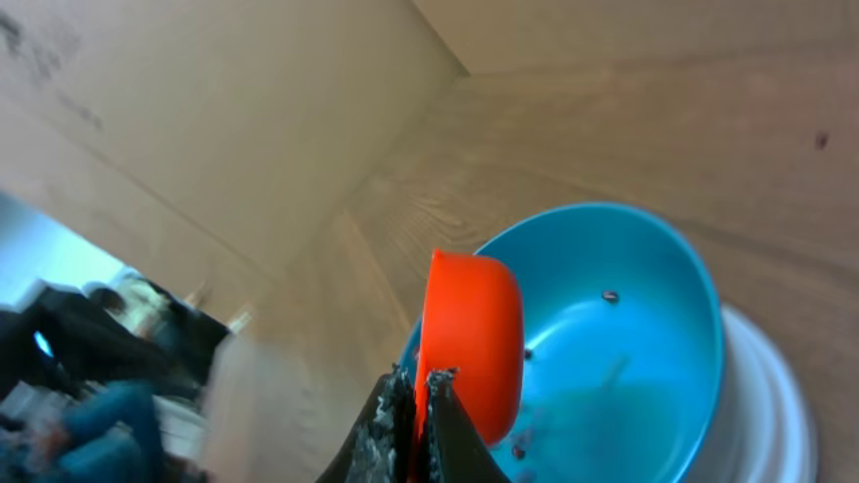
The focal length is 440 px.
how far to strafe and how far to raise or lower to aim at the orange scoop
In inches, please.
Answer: Shift 0.5 inches right and 0.0 inches up.
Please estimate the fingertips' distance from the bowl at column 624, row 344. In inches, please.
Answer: The fingertips are 6.8 inches from the bowl at column 624, row 344.
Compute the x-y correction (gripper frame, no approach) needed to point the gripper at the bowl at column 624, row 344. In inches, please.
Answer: The sideways and vertical offset from the gripper's axis to the bowl at column 624, row 344 is 4.1 inches right and 3.0 inches down.
